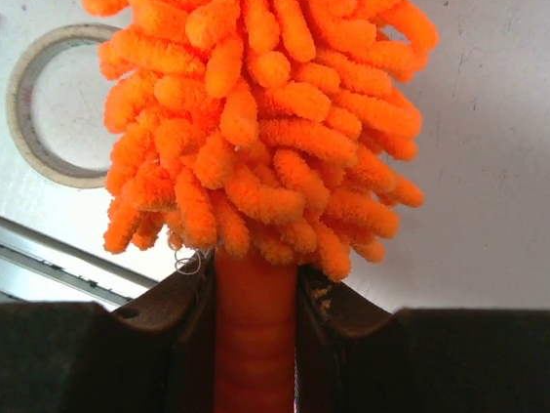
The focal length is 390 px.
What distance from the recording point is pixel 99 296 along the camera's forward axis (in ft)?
0.779

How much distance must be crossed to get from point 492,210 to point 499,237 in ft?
0.053

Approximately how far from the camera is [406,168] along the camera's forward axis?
0.716ft

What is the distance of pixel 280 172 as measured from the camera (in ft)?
0.318

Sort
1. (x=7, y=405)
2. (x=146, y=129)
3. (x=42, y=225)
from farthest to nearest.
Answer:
(x=42, y=225) → (x=146, y=129) → (x=7, y=405)

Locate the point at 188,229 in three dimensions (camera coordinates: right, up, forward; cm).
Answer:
(-2.0, -0.5, 8.9)

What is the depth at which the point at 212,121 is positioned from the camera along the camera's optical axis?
0.091m

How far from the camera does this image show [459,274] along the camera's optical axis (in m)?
0.224

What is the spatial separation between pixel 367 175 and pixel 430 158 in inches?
5.07

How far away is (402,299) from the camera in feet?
0.747

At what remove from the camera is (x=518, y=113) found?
21.2cm

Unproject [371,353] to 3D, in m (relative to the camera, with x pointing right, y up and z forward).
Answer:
(0.011, -0.017, 0.046)

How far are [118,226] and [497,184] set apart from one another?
0.672 ft

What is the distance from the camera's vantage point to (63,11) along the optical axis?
8.53 inches

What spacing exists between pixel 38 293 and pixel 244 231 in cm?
20.8

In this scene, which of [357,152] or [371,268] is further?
[371,268]

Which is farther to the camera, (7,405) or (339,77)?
(339,77)

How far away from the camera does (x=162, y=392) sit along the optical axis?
61 millimetres

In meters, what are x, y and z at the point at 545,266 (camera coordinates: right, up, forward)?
(0.152, -0.034, 0.222)

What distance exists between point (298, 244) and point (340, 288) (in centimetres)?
1.5

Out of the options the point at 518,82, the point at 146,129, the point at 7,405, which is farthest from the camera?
the point at 518,82

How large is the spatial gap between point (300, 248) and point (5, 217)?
0.220m

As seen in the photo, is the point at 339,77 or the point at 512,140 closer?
the point at 339,77
